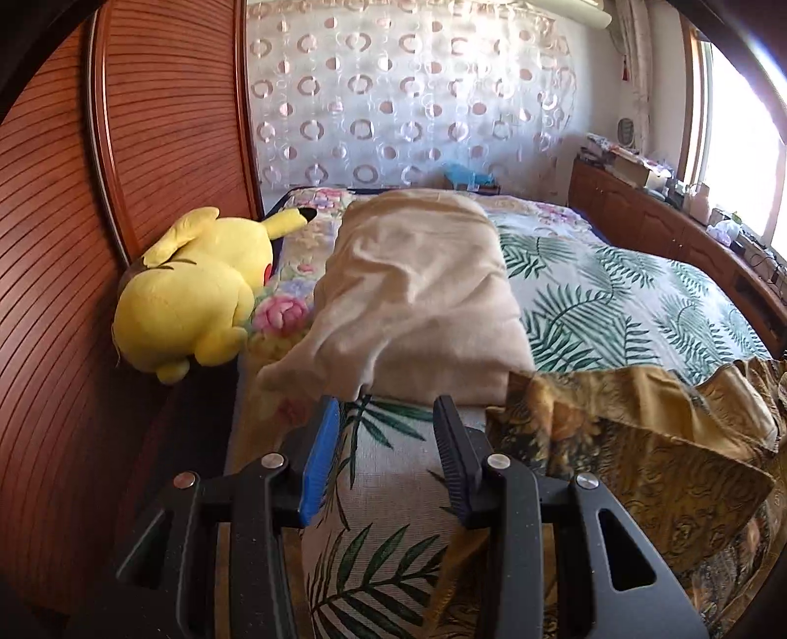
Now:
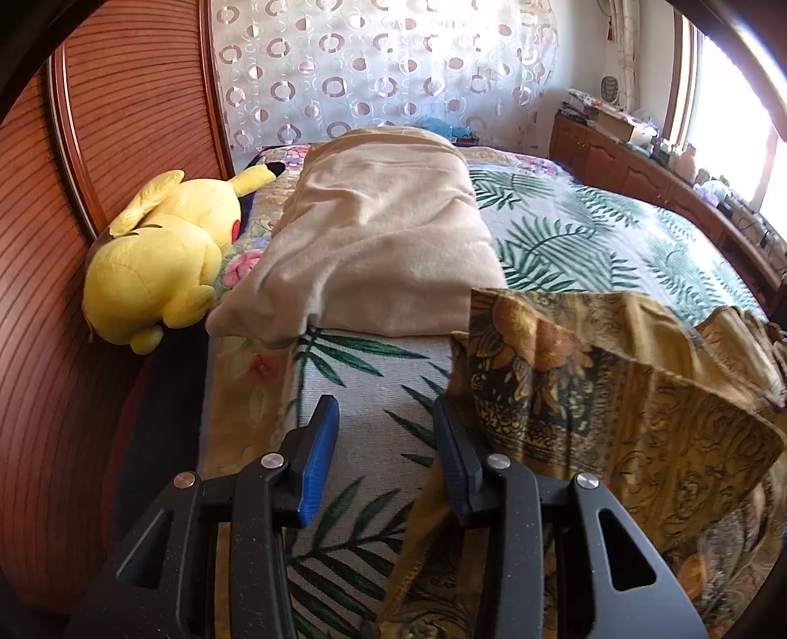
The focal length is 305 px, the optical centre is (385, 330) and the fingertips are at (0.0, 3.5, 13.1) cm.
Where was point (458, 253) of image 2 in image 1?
[493, 332]
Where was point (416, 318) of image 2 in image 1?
[456, 390]
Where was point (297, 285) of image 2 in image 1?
[353, 357]
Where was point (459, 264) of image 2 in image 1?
[494, 343]
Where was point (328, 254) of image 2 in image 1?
[381, 330]
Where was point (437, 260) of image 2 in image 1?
[475, 339]
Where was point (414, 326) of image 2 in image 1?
[453, 397]
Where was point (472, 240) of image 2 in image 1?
[505, 318]
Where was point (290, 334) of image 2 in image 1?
[344, 399]
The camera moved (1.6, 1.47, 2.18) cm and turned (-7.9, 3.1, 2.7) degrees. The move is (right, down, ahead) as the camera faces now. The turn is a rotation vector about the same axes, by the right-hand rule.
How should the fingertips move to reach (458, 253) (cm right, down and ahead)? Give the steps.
Match in image 1: (493, 332)
Lens distortion: too large to triangulate
Depth: about 15.1 cm
Right of the camera: about 3.8 cm
Down from the camera: about -4.0 cm
Offset = (right, down, depth) - fingertips = (3.8, -4.0, 15.1) - (0.0, 3.5, 13.1) = (3.8, -7.5, 2.0) cm
If I closed now, would that point be between the fingertips? no
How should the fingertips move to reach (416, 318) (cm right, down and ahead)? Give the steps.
Match in image 1: (456, 390)
Lens distortion: too large to triangulate
Depth: about 14.7 cm
Right of the camera = (x - centre x) * depth / focal length = (416 - 385) * 14.7 / 305 = 1.5 cm
Down from the camera = (y - centre y) * depth / focal length = (318 - 330) * 14.7 / 305 = -0.6 cm
Offset = (right, down, depth) - fingertips = (1.5, -0.6, 14.7) - (0.0, 3.5, 13.1) = (1.5, -4.1, 1.6) cm
If I closed now, would that point be between the fingertips? no
